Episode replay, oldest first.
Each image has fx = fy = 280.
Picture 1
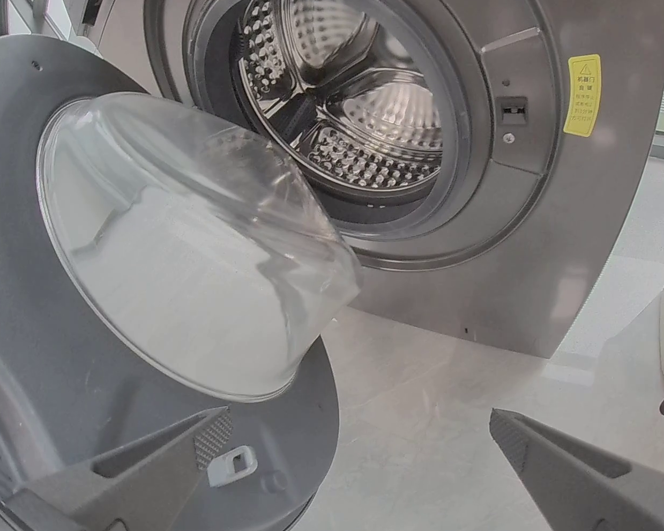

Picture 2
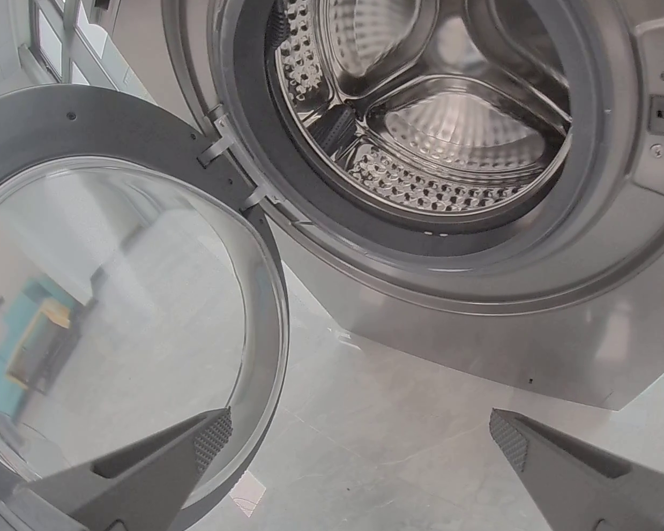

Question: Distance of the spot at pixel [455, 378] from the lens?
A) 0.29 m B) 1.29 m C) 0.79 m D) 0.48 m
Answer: D)

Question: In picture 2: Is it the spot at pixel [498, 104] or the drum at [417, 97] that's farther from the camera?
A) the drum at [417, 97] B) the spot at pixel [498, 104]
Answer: A)

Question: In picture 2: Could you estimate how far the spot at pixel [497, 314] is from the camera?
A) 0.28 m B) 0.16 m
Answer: A)

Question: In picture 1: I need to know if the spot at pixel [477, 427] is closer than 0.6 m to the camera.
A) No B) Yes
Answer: B)

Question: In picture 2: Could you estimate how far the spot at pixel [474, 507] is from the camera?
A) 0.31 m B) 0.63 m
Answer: A)

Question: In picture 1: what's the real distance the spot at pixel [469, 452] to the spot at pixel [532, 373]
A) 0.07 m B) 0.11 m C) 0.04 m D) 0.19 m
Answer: D)

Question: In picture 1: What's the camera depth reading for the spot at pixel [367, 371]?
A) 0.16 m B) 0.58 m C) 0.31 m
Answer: B)

